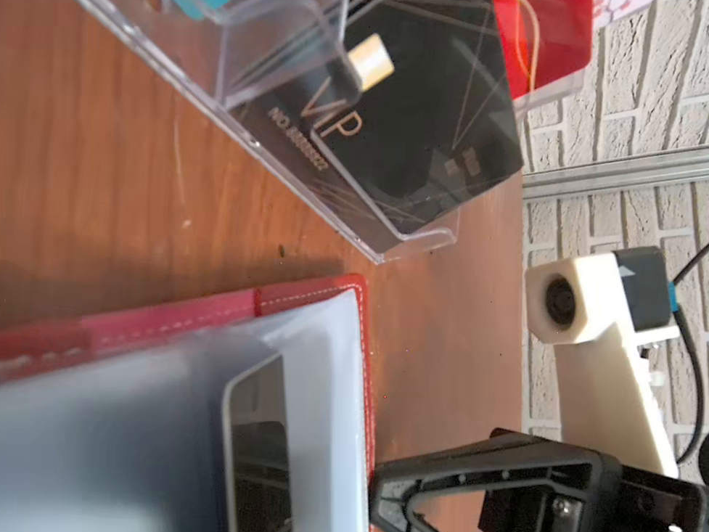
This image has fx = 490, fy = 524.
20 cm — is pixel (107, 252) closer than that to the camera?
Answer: Yep
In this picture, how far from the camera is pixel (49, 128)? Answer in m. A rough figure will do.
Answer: About 0.08 m
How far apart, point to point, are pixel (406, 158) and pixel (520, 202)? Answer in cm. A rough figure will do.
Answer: About 64 cm
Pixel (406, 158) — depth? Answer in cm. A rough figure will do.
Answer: About 14 cm
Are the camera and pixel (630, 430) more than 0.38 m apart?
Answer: Nope
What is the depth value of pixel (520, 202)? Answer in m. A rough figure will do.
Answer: About 0.73 m
